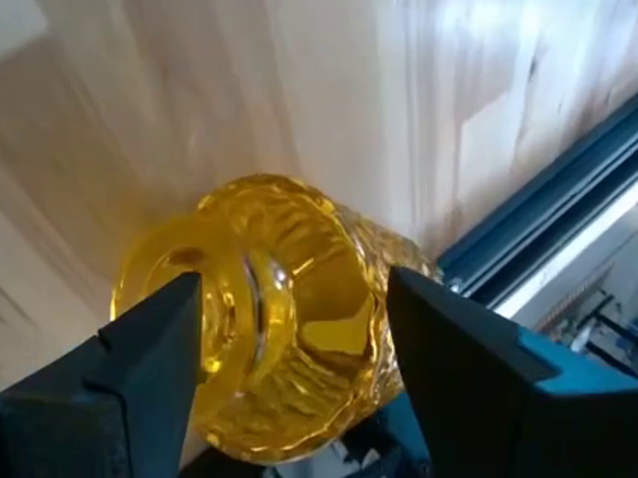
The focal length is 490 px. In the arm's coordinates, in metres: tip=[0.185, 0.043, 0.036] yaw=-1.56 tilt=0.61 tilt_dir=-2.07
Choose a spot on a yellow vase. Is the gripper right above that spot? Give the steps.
Yellow vase: at (290, 257)
Going straight down, the gripper lands at: (270, 260)
Error right in the picture ≈ 0.006 m
Error up in the picture ≈ -0.001 m
Picture right, in the arm's axes = (cos(yaw), sin(yaw)) = (cos(-1.56), sin(-1.56)) = (0.011, -1.000)
Picture up, in the arm's axes = (-sin(yaw), cos(yaw)) = (1.000, 0.011)
Move = error right × picture right + error up × picture up = 0.006 × (0.011, -1.000) + (-0.001) × (1.000, 0.011) = (-0.001, -0.006) m
Target = tip + move = (0.185, 0.043) + (-0.001, -0.006) = (0.184, 0.037) m
Length of the move = √((-0.001)² + (-0.006)²) = 0.006 m
Lined up (within 0.02 m)? 0.006 < 0.02, so yes
